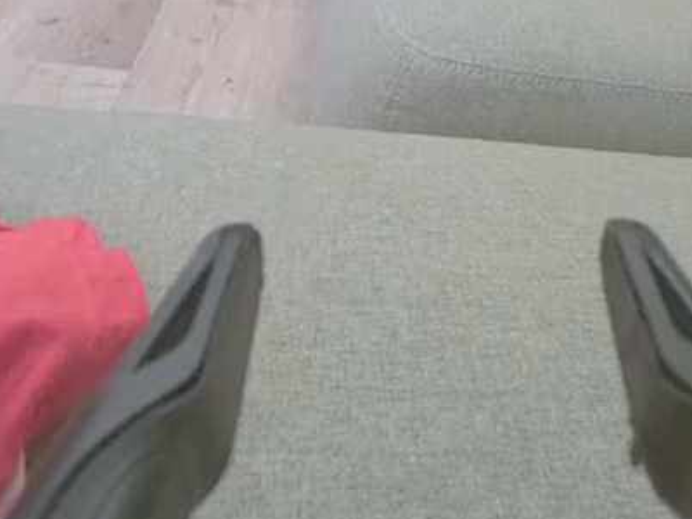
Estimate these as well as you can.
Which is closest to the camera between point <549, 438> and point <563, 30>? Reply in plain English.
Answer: Point <549, 438>.
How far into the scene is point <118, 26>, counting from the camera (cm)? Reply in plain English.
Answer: About 133.8 cm.
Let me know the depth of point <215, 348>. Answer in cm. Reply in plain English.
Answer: I'd say 9.1 cm.
